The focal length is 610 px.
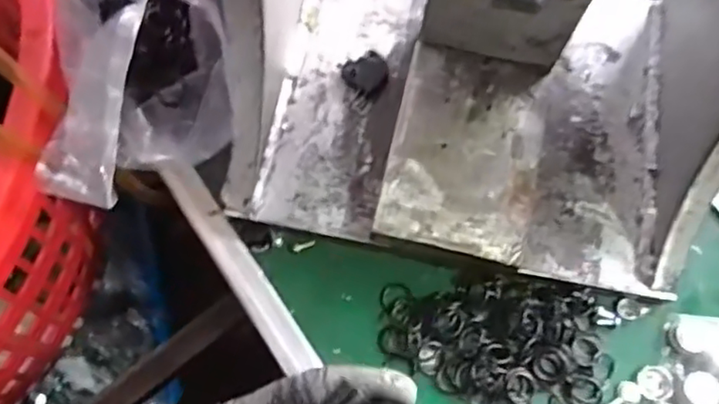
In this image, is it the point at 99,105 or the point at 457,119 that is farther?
the point at 457,119

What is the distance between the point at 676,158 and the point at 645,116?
0.142 feet

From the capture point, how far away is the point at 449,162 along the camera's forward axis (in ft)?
1.111

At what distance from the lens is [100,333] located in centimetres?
75.5

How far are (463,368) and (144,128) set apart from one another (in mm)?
220

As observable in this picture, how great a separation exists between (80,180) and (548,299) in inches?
9.82

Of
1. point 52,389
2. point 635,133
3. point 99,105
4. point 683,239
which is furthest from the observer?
point 52,389

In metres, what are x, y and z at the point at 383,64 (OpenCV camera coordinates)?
(0.014, -0.084, 0.370)

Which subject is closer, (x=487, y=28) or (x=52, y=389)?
(x=487, y=28)

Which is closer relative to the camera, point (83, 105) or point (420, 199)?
point (83, 105)

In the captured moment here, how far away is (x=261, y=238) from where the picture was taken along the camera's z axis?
0.358 meters

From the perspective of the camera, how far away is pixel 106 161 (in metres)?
0.233

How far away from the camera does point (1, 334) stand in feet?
1.271

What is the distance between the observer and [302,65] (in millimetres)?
379

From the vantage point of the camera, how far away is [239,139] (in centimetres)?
33.1

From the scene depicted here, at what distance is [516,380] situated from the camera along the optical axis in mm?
330

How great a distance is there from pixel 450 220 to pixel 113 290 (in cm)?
58.5

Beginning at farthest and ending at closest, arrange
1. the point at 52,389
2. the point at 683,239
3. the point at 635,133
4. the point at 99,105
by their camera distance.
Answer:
the point at 52,389 > the point at 635,133 > the point at 683,239 > the point at 99,105

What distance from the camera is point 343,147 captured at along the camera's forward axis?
36.2cm

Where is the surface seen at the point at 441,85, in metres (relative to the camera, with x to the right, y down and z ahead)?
(0.048, -0.068, 0.355)

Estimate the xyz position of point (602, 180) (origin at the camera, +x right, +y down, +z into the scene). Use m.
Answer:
(0.144, -0.013, 0.359)

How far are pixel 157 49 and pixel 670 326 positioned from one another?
1.121 feet

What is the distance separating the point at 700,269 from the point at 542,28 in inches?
6.68
